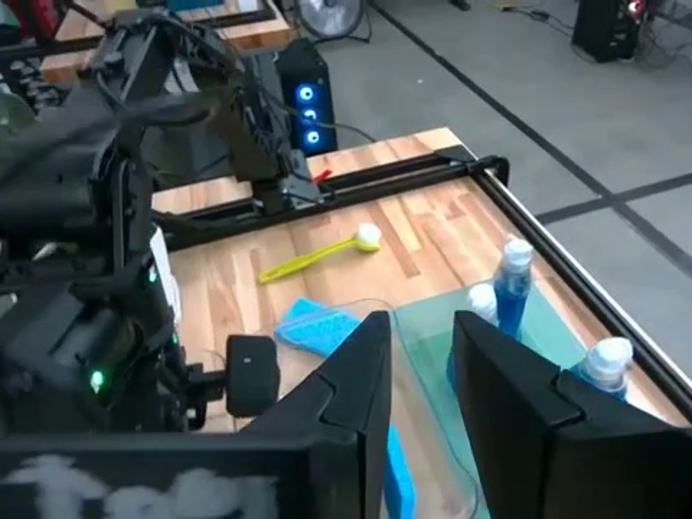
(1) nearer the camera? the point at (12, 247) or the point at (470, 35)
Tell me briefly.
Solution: The point at (12, 247), by the look of it.
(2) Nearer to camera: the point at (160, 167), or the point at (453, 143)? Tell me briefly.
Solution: Looks like the point at (453, 143).
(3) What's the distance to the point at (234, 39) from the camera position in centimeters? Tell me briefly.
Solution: Estimated at 158.0 cm.
